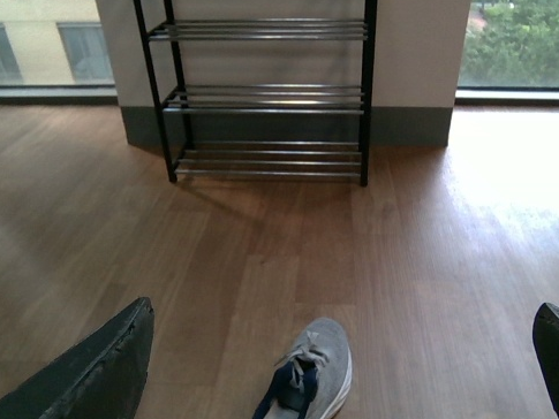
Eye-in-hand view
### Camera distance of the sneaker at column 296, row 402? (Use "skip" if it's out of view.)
About 0.519 m

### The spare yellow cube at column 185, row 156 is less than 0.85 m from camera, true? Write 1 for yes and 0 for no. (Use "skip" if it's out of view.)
skip

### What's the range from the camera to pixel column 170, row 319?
About 0.784 m

